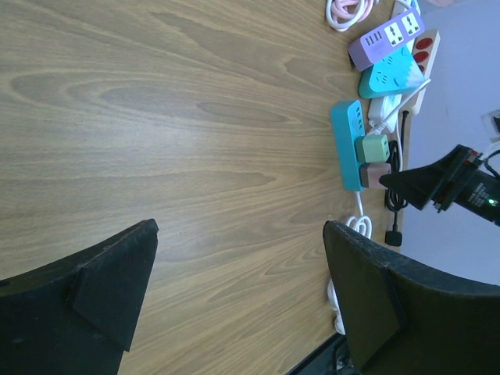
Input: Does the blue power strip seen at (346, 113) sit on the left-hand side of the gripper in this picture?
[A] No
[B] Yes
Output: [A]
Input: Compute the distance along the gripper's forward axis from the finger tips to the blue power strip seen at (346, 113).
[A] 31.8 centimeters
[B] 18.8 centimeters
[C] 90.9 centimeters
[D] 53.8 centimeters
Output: [A]
